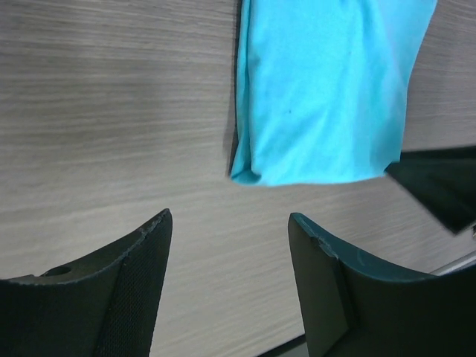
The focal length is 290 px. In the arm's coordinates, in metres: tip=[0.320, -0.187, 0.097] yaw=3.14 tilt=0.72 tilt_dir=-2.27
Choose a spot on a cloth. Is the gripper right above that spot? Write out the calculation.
Cloth: at (324, 66)
Going straight down, the gripper lands at: (179, 172)
Offset right in the image ≈ 0.126 m
Offset up in the image ≈ 0.075 m
Image right, in the arm's axes = (cos(yaw), sin(yaw)) = (cos(3.14), sin(3.14)) = (-1.000, 0.002)
Image up, in the arm's axes = (-sin(yaw), cos(yaw)) = (-0.002, -1.000)
Move = offset right · image right + offset up · image up = 0.126 · (-1.000, 0.002) + 0.075 · (-0.002, -1.000) = (-0.126, -0.075) m
New position = tip + move = (0.320, -0.187) + (-0.126, -0.075) = (0.194, -0.262) m
Distance to move = √((-0.126)² + (-0.075)²) = 0.147 m
Lined up (within 0.02 m)? 0.147 ≥ 0.02, so no
